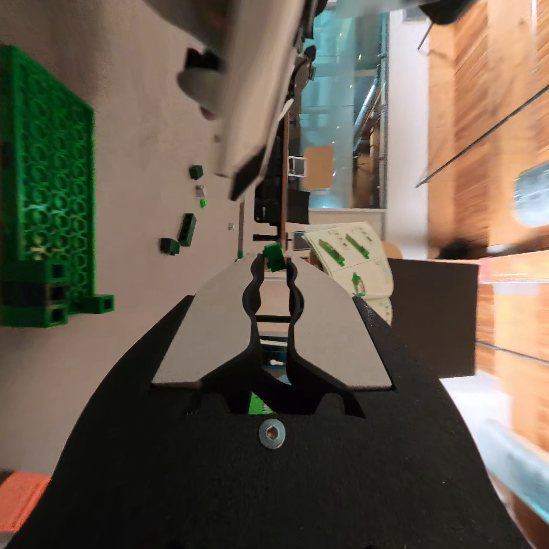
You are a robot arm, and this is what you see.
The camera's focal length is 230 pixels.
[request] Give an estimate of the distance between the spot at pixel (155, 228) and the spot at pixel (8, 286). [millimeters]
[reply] 103 millimeters
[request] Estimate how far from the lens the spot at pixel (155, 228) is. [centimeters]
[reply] 17.6 centimeters
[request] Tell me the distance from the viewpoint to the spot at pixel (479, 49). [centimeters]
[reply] 333.8 centimeters
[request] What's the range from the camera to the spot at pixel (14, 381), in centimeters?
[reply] 8.6 centimeters
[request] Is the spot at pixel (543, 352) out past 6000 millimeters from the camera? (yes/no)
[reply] no
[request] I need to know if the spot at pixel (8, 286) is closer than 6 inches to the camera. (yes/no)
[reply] yes
